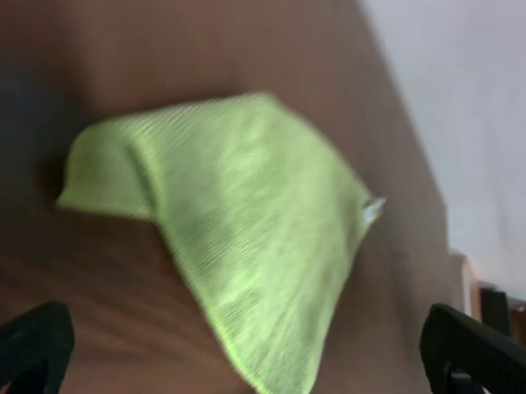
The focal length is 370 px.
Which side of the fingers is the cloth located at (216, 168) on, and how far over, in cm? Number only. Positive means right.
-1.3
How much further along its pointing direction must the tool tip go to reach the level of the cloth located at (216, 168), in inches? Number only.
4.0
